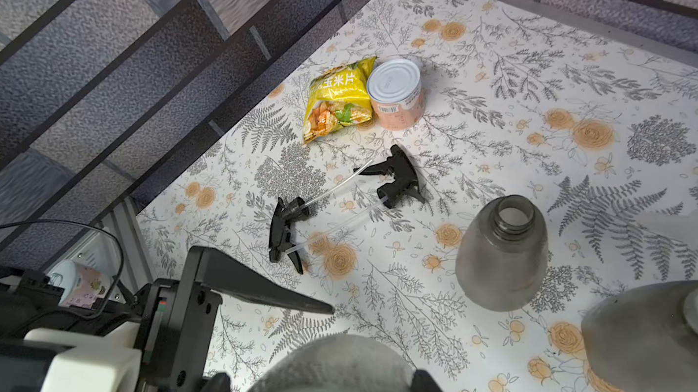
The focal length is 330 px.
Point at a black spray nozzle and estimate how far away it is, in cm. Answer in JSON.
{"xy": [396, 166], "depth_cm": 45.5}
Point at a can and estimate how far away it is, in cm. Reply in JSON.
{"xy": [393, 86], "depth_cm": 46.0}
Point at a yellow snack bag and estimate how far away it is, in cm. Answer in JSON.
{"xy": [340, 104], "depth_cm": 50.5}
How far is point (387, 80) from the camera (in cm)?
46.9
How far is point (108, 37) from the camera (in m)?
0.493
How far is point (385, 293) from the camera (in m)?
0.405
